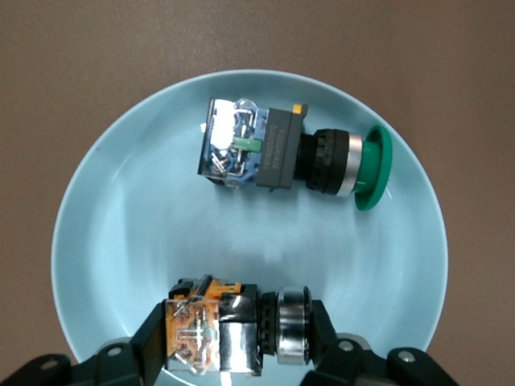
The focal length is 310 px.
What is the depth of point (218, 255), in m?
0.16
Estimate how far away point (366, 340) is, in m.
0.16
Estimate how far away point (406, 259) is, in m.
0.16
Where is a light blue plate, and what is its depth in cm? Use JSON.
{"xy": [143, 224], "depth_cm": 16.0}
